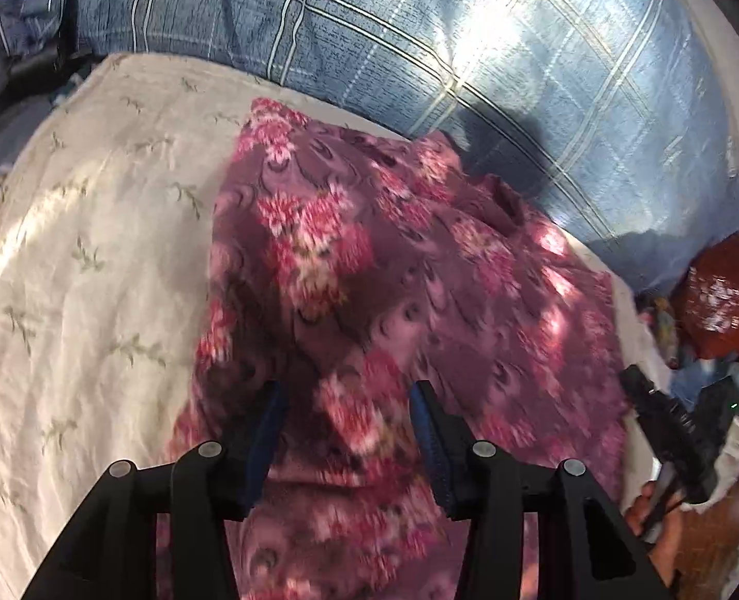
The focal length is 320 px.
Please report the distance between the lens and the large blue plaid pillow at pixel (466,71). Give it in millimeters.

About 202 mm.

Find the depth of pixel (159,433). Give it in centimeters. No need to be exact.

About 9 cm.

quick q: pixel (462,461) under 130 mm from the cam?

Yep.

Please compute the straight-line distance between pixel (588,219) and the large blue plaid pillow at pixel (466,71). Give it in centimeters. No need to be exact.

About 24 cm.

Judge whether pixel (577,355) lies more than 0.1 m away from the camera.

Yep.

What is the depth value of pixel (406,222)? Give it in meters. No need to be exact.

About 0.17 m.

